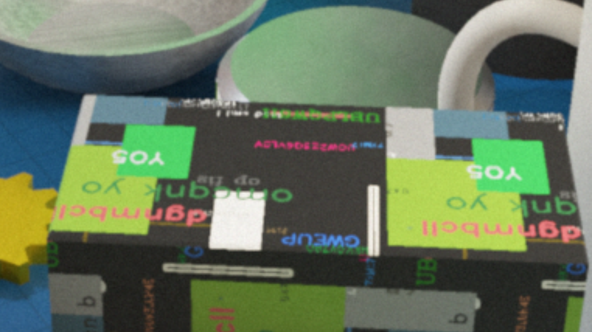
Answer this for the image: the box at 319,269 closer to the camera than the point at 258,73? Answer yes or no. yes
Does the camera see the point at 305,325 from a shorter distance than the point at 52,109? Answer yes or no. yes
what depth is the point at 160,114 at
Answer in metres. 0.428 metres.
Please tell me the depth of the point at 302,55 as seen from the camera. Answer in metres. Roughly 0.538 metres from the viewpoint.
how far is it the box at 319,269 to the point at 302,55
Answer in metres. It's about 0.161 metres.
